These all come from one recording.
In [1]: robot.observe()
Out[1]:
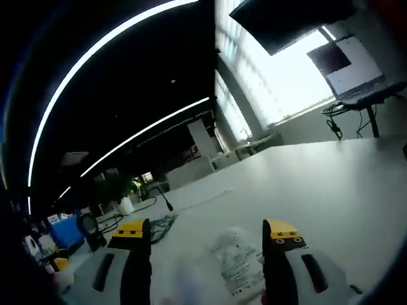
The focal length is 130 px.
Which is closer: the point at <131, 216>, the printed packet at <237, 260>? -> The printed packet at <237, 260>.
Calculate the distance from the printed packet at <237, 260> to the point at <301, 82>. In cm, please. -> 135.0 centimetres.
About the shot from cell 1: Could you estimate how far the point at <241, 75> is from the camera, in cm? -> 185.7 centimetres.
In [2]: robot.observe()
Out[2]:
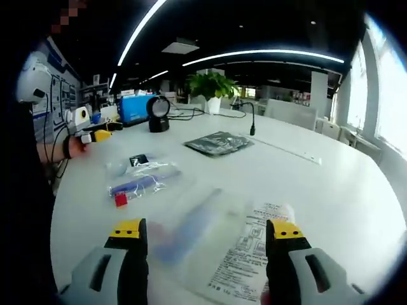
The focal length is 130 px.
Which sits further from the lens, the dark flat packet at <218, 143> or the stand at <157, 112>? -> The stand.
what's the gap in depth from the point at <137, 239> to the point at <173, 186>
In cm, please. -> 14.1 centimetres.
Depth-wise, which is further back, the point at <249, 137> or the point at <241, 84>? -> The point at <241, 84>.
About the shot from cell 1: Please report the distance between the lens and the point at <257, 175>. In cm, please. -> 48.0 centimetres.
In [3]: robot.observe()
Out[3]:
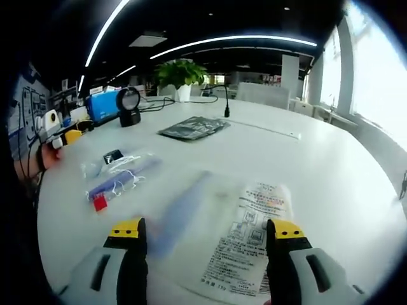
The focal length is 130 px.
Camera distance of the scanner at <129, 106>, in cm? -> 37.6 centimetres.
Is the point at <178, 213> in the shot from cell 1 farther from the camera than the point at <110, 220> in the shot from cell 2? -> Yep.
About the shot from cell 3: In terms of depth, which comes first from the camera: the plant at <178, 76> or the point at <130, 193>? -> The point at <130, 193>.
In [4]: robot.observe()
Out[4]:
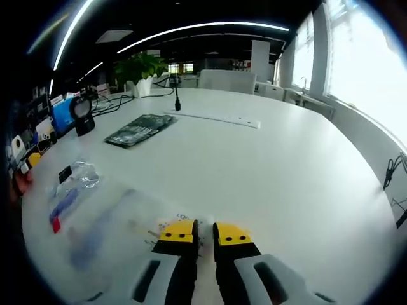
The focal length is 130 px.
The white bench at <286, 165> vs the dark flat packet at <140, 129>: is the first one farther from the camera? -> Nope.
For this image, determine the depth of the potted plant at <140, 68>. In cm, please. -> 58.9 centimetres.
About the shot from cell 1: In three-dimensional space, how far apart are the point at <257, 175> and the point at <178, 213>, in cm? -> 32.2 centimetres.
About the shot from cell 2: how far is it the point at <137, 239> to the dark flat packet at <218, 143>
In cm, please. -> 31.9 centimetres.
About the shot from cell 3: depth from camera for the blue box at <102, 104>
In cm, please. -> 50.4 centimetres.
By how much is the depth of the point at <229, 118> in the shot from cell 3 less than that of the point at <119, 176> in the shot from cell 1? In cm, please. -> 29.4 centimetres.
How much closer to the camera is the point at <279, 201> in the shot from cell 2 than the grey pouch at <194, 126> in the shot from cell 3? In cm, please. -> 16.8 centimetres.
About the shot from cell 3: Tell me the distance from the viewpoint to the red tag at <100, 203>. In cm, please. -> 11.9 centimetres.
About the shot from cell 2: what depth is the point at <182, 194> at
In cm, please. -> 19.0 centimetres.
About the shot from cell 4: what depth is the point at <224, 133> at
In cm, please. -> 28.9 centimetres.
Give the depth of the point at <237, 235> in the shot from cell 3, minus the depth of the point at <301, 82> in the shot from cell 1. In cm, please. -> -78.0 centimetres.
